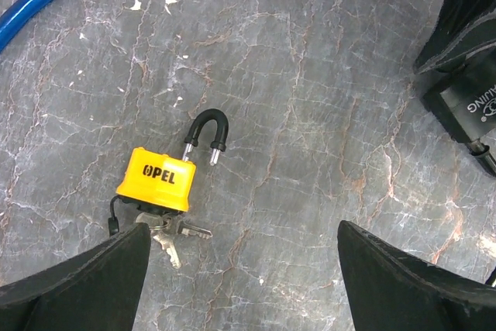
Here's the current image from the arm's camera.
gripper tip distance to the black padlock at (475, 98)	206 millimeters
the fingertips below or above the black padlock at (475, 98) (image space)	below
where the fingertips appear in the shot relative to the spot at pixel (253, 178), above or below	below
